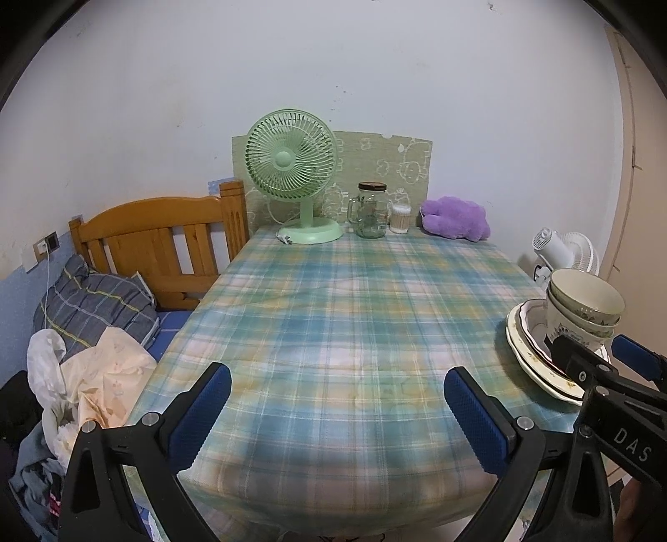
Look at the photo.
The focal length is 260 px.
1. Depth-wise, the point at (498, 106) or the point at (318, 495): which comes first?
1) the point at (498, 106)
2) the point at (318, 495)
2
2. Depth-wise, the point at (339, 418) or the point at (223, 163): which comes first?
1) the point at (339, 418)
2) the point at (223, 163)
1
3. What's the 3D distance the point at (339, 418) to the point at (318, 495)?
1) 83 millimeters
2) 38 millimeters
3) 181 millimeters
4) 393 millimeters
1
